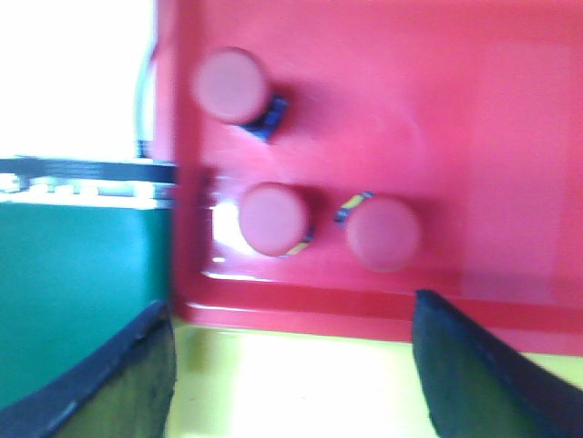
The red tray at [442, 105] gets reached by a sideways scan starting at the image centre if the scan goes which way, right or left?
Answer:
Right.
Moving the red tray at [442, 105] the greatest distance sideways to touch a side border, which border, left or right, would it touch?
Answer:
Left.
